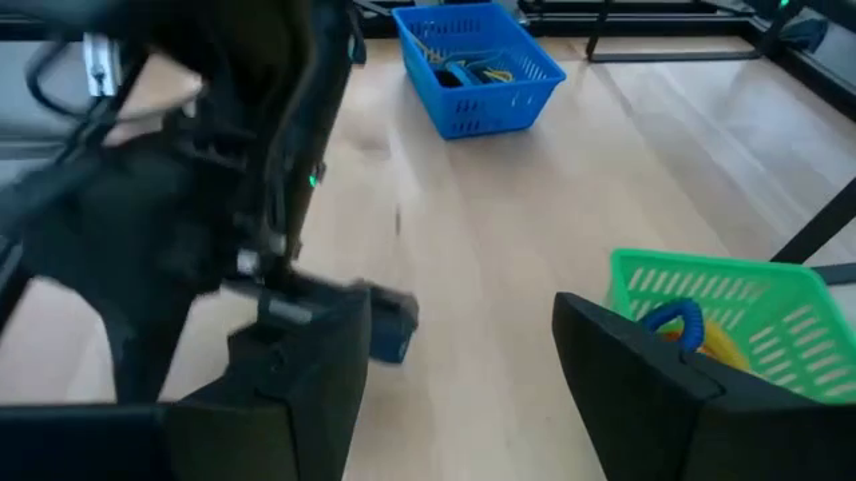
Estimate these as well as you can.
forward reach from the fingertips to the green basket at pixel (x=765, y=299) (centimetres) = 12
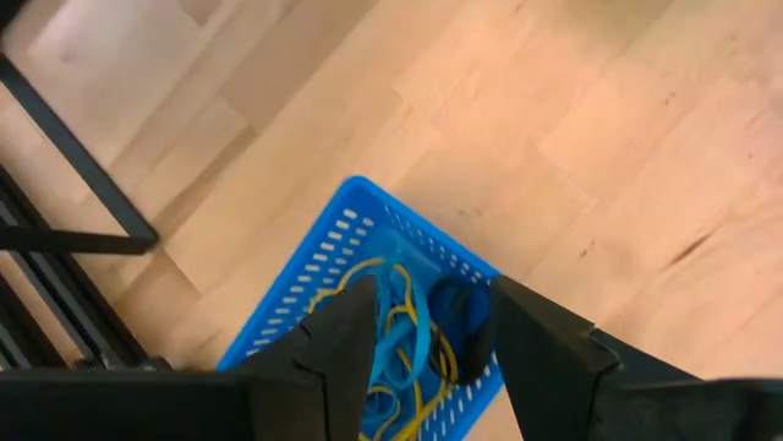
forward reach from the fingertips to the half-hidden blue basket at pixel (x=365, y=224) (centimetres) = 12
